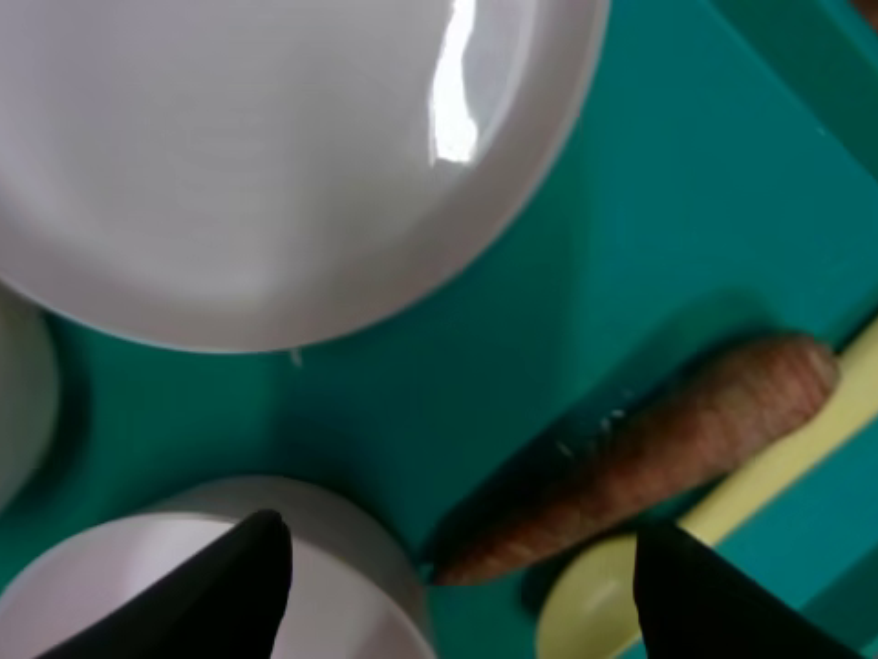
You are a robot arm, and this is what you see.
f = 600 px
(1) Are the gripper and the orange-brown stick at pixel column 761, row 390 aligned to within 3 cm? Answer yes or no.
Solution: no
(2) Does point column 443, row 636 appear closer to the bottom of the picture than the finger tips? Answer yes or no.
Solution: yes
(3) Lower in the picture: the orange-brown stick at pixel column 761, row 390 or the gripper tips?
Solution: the gripper tips
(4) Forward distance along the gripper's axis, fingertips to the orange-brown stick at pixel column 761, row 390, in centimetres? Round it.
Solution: 5
